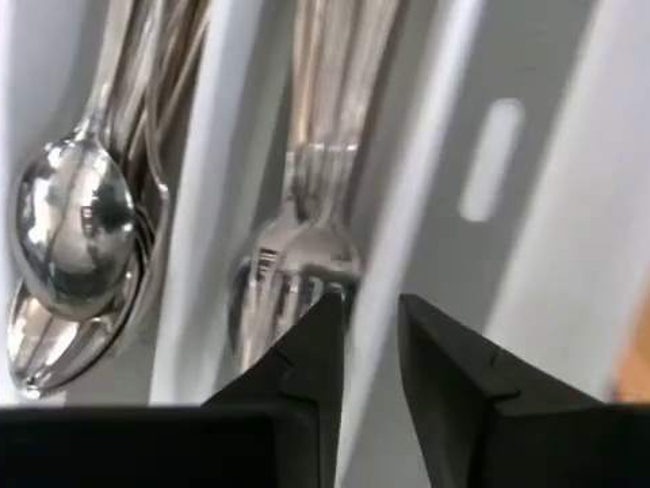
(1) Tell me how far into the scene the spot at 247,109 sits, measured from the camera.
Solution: Somewhere near 13.4cm.
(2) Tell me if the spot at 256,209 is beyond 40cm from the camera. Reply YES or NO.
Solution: NO.
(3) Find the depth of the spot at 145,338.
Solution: 15.7cm or so.
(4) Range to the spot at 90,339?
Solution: Depth: 14.3cm.
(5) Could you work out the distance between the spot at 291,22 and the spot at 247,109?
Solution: Just about 3.0cm.
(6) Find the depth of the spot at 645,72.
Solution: It's about 12.1cm away.
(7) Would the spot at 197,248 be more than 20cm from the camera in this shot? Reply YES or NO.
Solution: NO.
